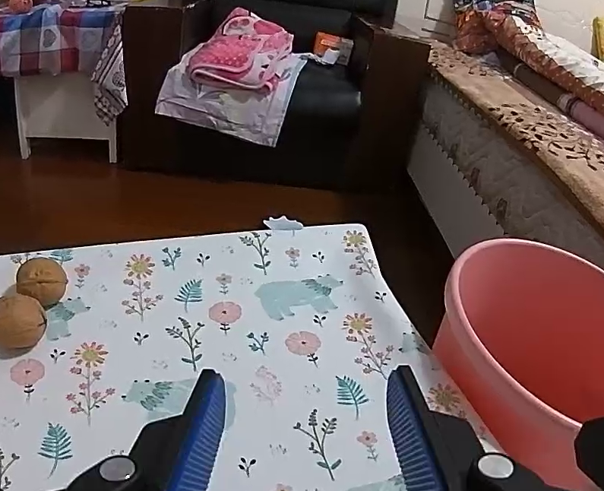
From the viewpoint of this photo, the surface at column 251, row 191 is 145.3 centimetres away.
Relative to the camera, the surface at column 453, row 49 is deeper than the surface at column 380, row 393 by 126.4 centimetres.
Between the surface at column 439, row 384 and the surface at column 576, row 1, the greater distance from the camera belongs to the surface at column 576, row 1.
